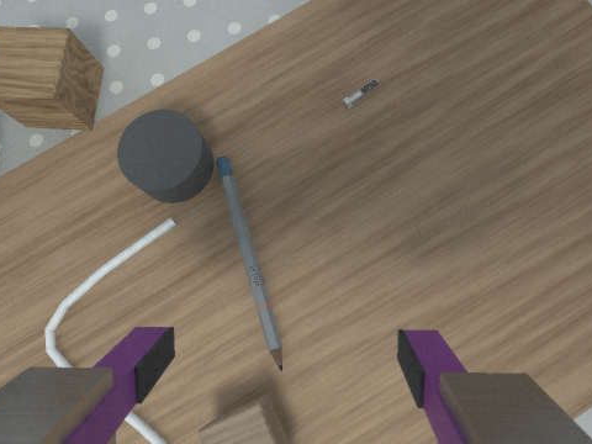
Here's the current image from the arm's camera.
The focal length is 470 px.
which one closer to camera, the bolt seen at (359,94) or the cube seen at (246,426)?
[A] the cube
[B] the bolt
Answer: A
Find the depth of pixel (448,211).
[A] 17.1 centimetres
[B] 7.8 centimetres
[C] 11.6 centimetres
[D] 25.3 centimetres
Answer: D
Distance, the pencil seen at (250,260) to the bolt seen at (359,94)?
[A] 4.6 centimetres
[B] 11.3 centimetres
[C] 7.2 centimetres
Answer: B
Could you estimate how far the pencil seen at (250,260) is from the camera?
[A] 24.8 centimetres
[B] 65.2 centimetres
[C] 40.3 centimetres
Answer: A
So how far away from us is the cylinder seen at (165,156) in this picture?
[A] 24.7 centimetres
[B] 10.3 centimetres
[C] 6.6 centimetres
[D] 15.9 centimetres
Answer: A
